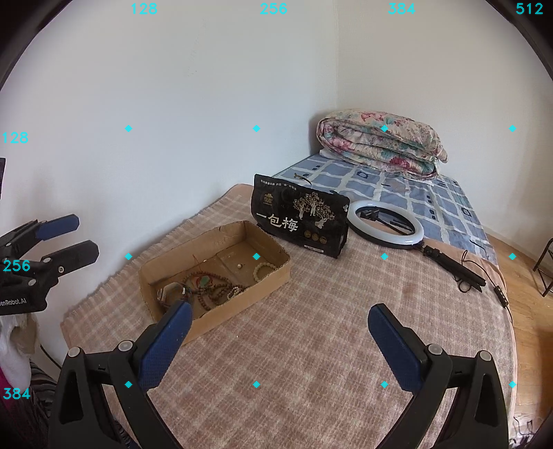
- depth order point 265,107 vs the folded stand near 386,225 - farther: point 265,107
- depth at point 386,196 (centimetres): 78.2
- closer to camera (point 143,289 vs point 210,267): point 143,289
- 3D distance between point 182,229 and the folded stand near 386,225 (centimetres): 59.1
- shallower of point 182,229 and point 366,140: point 182,229
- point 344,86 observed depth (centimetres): 120.6
